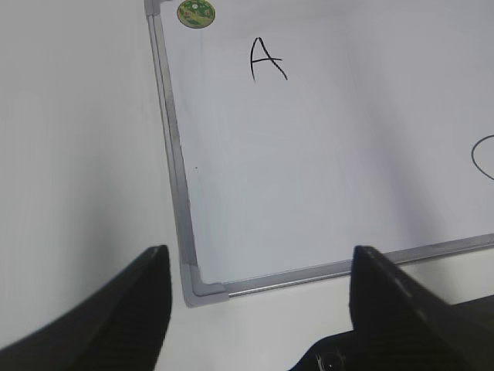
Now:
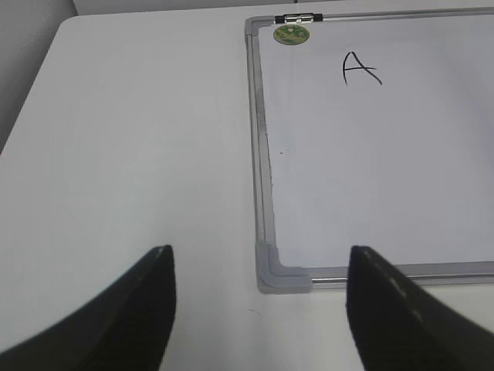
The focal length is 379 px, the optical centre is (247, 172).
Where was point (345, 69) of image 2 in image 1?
[253, 61]
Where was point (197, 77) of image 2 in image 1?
[100, 76]
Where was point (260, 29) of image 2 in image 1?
[161, 6]
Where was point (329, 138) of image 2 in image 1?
[239, 147]
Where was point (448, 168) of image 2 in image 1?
[339, 172]
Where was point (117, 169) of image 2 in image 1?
[32, 201]
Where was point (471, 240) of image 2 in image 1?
[352, 240]
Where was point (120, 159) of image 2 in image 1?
[32, 189]
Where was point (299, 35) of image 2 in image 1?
[205, 13]
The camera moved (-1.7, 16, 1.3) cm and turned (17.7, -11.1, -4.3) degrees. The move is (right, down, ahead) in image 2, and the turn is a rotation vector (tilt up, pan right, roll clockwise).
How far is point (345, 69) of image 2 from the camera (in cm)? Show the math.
Same point in image 1: (253, 61)
Lens distortion: small
Corrected for the turn = (253, 61) rotated by (-17.7, 11.1, 4.3) degrees = (330, 184)
Disparity in y = 184 - 69 = 115 px
Pixels from centre = 184 - 172 = 12 px
Depth = (focal length * move down - pixels from centre * move ahead) / disparity = (379 * 16 - 12 * 1.3) / 115 = (6064 - 15.6) / 115 = 6048.4 / 115 = 52.6 cm
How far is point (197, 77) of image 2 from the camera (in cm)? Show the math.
Same point in image 1: (100, 76)
Lens distortion: small
Corrected for the turn = (100, 76) rotated by (-17.7, 11.1, 4.3) degrees = (186, 190)
Disparity in y = 190 - 77 = 113 px
Pixels from centre = 190 - 172 = 18 px
Depth = (focal length * move down - pixels from centre * move ahead) / disparity = (379 * 16 - 18 * 1.3) / 113 = (6064 - 23.4) / 113 = 6040.6 / 113 = 53.5 cm
